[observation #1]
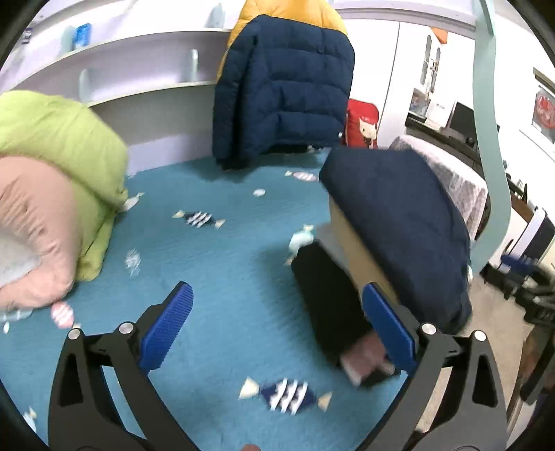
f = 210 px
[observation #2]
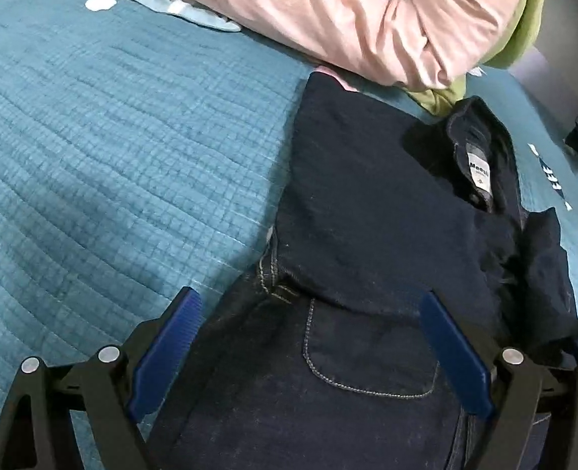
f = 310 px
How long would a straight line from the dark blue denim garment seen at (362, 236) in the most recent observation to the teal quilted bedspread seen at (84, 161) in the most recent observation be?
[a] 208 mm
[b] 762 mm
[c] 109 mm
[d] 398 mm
a
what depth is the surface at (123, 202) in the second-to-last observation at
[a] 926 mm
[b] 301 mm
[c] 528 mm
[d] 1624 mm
c
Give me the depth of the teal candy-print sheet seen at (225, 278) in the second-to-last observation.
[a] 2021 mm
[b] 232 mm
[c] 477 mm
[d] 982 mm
c
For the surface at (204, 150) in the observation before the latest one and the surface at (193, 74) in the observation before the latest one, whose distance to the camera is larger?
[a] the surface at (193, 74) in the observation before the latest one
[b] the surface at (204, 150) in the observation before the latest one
b
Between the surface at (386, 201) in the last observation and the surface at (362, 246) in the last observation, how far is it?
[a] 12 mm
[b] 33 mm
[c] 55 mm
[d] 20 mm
c
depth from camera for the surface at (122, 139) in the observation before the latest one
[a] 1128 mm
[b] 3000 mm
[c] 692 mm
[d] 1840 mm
c
